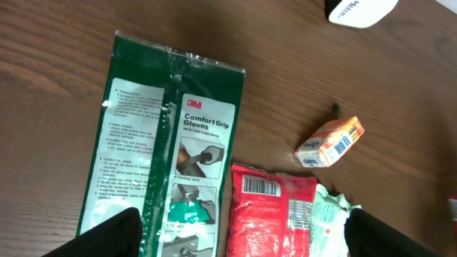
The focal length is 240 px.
To make the green glove pack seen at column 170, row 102 bump the red stick packet seen at column 271, row 215 by a sideways shove, should the shove go rightward or leftward, as the camera sees it?
(A) rightward
(B) leftward
A
In a left-right flipped copy of this picture, which side would the red stick packet seen at column 271, row 215 be on relative to the green glove pack, right or left?
(A) right
(B) left
B
If the image is covered over from the top downward, is the red stick packet seen at column 271, row 215 hidden before the green glove pack?
(A) yes
(B) no
B
Starting from the middle of the photo, should the arm slide left or right to touch the small orange box seen at column 331, row 141?
(A) left
(B) right
B
If a printer prints this photo starting from its top edge, which of the green glove pack or the red stick packet seen at column 271, row 215 gets printed first?
(A) the green glove pack
(B) the red stick packet
A
